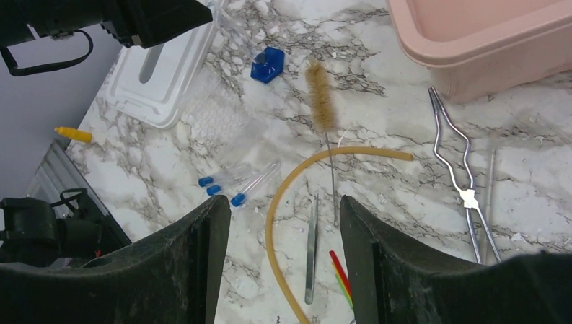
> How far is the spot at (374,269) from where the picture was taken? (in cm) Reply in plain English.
Seen from the camera, the spot at (374,269) lies at a depth of 8.0 centimeters.
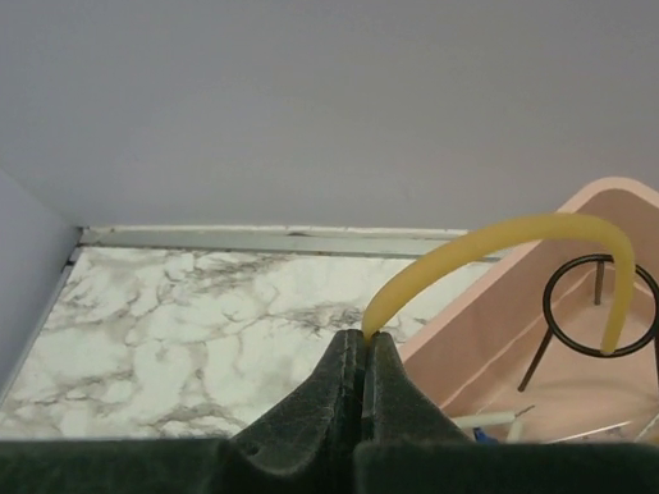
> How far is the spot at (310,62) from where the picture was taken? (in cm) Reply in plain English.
Seen from the camera, the spot at (310,62) lies at a depth of 45.8 centimeters.
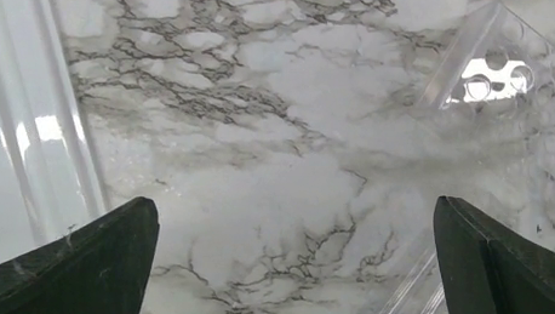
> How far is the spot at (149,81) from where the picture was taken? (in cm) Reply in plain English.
Seen from the camera, the spot at (149,81) lies at a depth of 29.3 centimeters.
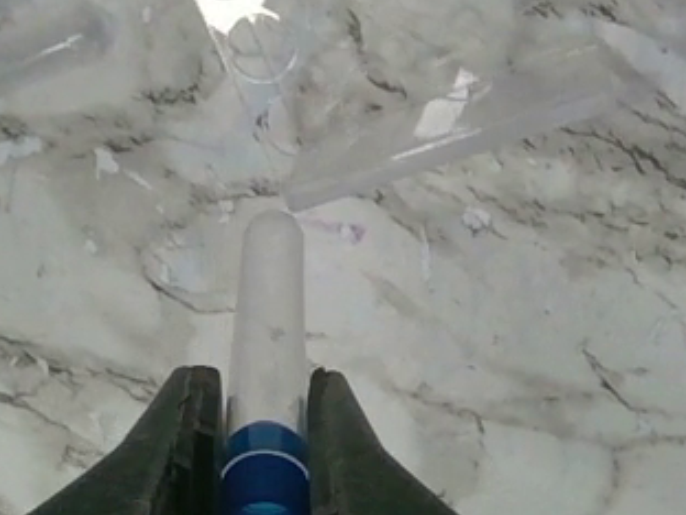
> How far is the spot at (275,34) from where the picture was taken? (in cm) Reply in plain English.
Seen from the camera, the spot at (275,34) lies at a depth of 23.5 centimeters.
